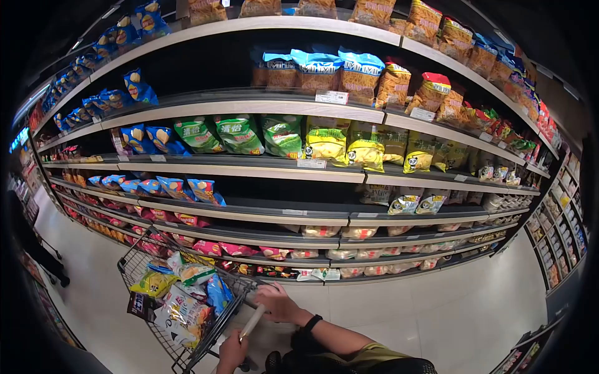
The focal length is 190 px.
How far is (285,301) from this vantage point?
19.03 inches

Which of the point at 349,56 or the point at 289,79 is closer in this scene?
the point at 349,56

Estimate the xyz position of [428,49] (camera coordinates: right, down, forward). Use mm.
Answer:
(369, -387, 369)

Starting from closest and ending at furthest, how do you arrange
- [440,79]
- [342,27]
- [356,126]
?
[342,27], [440,79], [356,126]

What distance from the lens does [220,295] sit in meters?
0.65

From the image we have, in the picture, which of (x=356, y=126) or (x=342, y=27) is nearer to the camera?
(x=342, y=27)

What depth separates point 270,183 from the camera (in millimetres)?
1947

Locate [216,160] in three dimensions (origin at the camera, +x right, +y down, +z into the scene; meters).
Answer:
(-0.339, -0.084, 0.712)

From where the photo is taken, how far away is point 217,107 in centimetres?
51.7

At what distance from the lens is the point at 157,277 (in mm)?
550

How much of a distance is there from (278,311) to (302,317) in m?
0.08

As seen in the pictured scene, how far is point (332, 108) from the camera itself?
20.52 inches

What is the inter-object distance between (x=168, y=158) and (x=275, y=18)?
2.208ft

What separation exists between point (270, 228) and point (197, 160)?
516 mm

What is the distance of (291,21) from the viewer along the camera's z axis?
355mm

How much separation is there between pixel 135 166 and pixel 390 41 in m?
1.25

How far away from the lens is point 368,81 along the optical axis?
0.46m

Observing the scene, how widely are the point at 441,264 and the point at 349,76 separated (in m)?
1.89

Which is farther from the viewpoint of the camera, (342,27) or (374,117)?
(374,117)

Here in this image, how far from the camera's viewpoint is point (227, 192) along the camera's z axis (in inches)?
75.27

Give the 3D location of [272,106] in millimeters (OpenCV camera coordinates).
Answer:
(-81, -214, 514)

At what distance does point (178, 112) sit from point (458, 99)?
0.99 m

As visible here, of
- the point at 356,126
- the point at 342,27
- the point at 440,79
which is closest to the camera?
the point at 342,27
